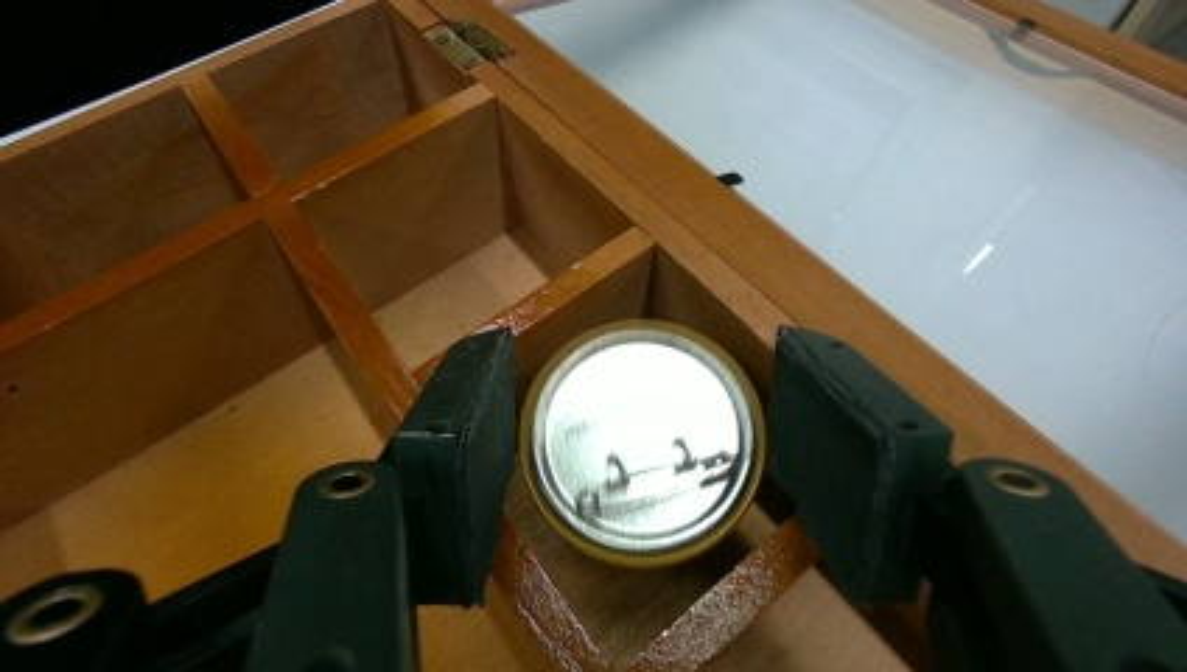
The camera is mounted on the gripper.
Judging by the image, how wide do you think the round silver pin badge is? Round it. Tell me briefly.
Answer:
4 centimeters or so.
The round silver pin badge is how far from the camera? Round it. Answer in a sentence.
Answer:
It's about 9 centimeters away.
